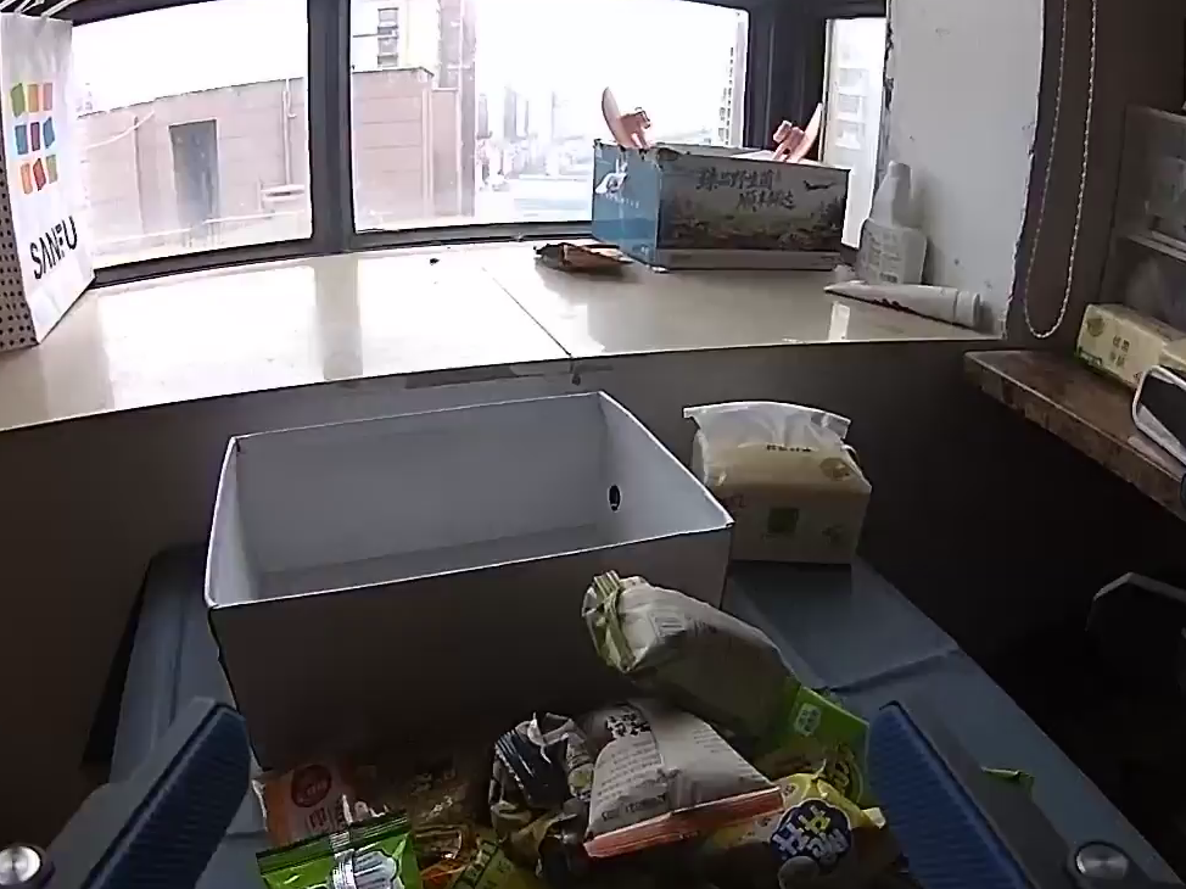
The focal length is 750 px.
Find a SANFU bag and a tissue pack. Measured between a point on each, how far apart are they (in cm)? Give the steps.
SANFU bag: pixel (18, 180), depth ≈ 64.0 cm
Tissue pack: pixel (779, 485), depth ≈ 56.1 cm
Gap in the image plane ≈ 86.8 cm
Depth gap = 64.0 - 56.1 = 7.9 cm
Total distance = sqrt(gap in the image plane^2 + depth gap^2) = sqrt(86.8^2 + 7.9^2) = 87.2 cm
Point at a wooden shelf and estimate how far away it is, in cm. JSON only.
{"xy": [1090, 412], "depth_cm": 62.8}
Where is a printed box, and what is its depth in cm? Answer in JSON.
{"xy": [719, 205], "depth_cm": 92.7}
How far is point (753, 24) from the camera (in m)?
1.065
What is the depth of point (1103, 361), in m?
0.712
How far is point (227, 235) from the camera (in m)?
1.012
